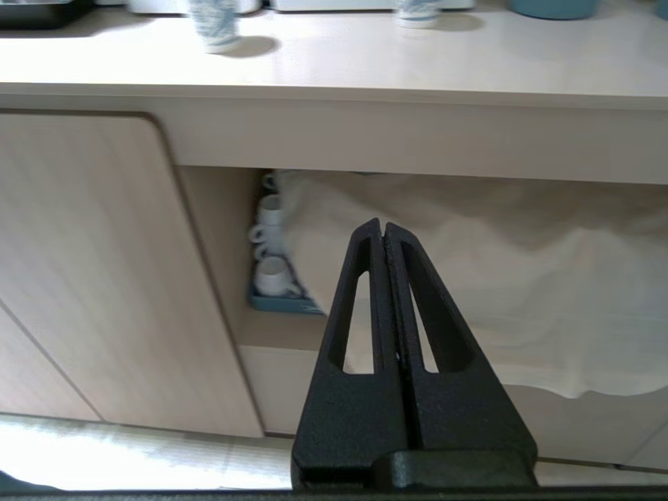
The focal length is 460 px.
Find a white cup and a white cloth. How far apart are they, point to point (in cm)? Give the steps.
White cup: at (273, 277), depth: about 84.3 cm
White cloth: at (563, 256), depth: about 71.8 cm
Difference in the image plane: about 48.0 cm
Depth difference = 84.3 - 71.8 = 12.5 cm
Straight-line distance = sqrt(difference in the image plane^2 + depth difference^2) = sqrt(48.0^2 + 12.5^2) = 49.6 cm
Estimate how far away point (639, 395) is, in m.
0.806
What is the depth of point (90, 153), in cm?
54.5
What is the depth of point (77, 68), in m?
0.518
